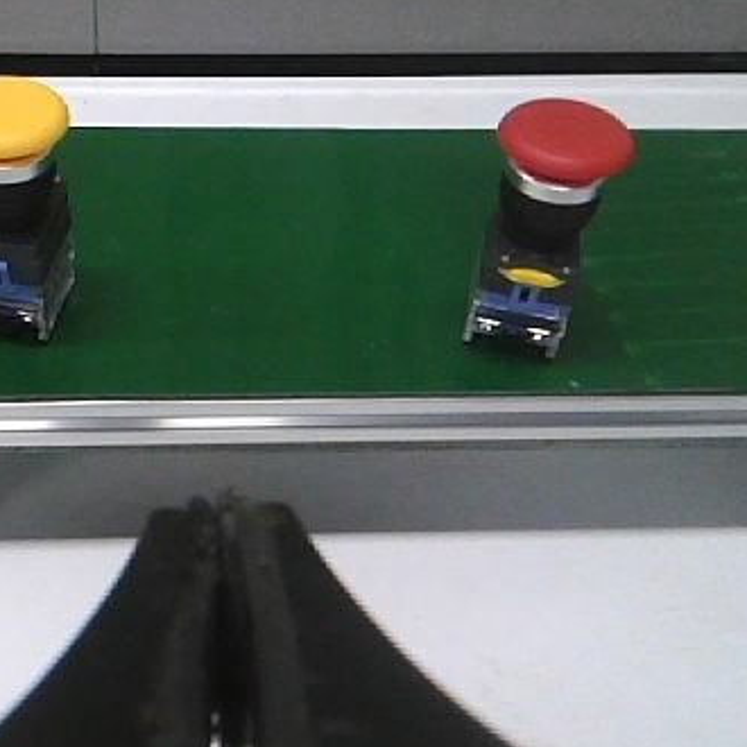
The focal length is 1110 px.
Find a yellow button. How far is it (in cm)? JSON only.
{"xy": [1, 116], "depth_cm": 30.7}
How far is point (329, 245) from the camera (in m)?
0.397
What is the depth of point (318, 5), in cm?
59.5
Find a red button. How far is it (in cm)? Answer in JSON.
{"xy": [576, 143], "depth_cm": 31.9}
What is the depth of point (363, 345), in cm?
35.9
